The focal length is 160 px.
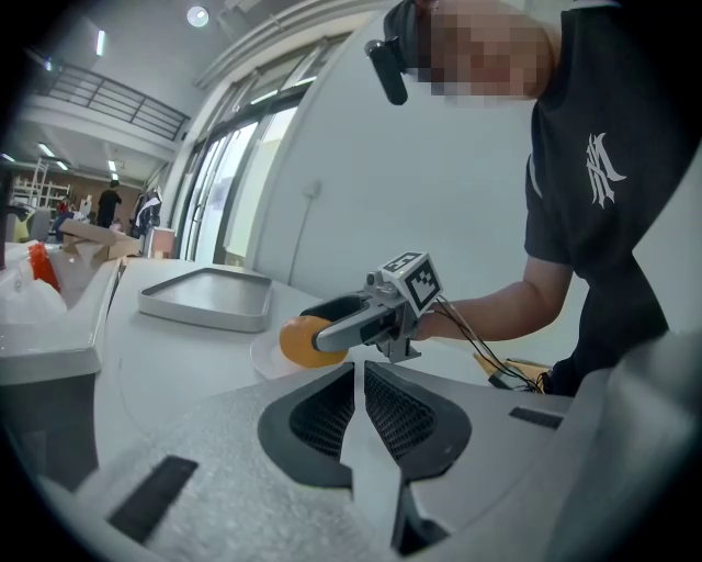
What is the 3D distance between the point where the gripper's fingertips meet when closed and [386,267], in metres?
0.152

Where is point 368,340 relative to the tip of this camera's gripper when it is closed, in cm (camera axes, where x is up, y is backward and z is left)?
(-1.2, -6.8, -0.9)

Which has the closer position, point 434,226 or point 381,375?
point 381,375

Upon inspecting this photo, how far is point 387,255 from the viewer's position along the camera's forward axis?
1.831 ft

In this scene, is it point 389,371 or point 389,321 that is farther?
point 389,321

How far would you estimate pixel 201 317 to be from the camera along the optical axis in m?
0.262

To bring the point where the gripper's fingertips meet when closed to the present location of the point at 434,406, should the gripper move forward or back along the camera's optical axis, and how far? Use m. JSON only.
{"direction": "back", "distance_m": 0.055}

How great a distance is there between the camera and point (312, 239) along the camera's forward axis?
642 millimetres

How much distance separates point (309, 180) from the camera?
0.636m

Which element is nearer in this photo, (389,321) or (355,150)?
(389,321)

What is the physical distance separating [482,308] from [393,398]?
236mm

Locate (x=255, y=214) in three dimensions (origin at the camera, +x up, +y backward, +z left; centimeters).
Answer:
(33.8, -72.4, 49.0)

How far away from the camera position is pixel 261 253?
723mm

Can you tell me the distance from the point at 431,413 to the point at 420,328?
0.644 ft

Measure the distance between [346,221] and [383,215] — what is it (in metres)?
0.140

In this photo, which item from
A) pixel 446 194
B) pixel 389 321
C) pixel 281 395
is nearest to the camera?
pixel 281 395

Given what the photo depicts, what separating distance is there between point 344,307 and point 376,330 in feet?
0.266

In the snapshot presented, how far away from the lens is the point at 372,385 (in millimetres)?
93

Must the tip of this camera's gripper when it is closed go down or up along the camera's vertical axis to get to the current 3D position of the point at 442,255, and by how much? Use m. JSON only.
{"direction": "up", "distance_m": 0.142}

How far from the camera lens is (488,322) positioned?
0.704 feet

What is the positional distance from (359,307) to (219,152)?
2055 mm

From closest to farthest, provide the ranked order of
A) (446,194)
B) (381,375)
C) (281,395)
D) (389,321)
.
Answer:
(281,395)
(381,375)
(389,321)
(446,194)

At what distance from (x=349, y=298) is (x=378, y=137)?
68.7cm

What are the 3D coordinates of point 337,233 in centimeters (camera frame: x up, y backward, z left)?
(18.5, -60.9, 5.9)

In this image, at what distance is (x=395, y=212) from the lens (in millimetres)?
544

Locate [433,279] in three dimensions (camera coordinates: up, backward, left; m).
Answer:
(0.004, -0.205, -0.106)

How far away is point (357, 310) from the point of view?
9.60 inches
